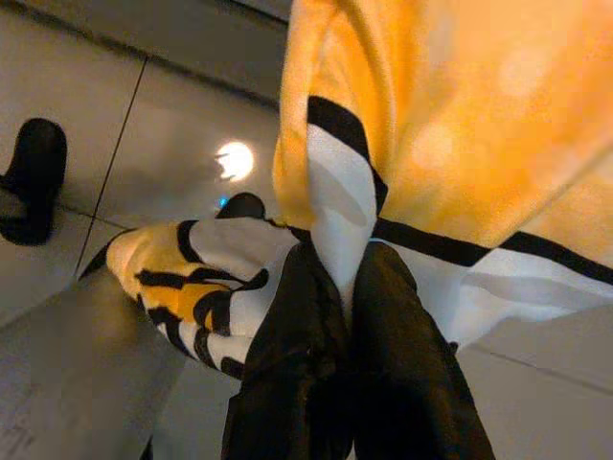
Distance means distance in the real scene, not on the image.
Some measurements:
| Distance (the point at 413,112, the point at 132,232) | 0.144m |
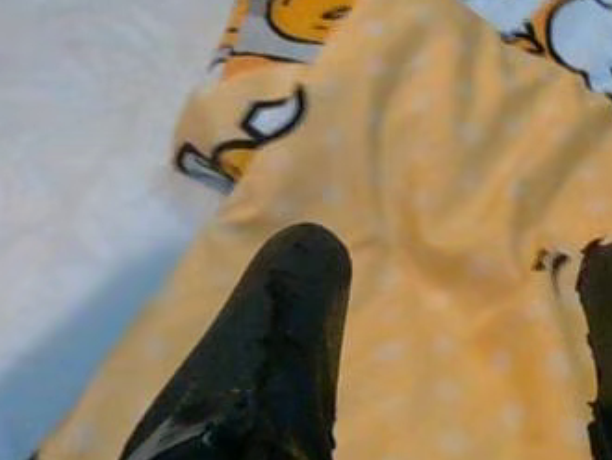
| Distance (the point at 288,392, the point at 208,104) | 0.359m |
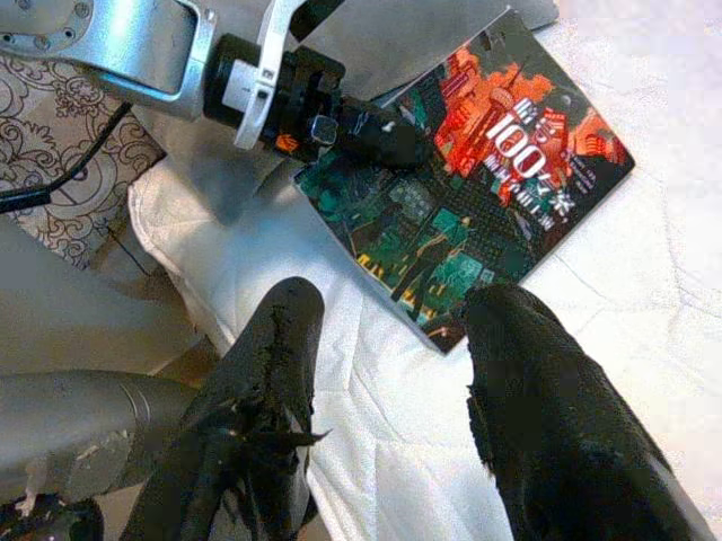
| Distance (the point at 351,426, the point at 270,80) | 0.201m |
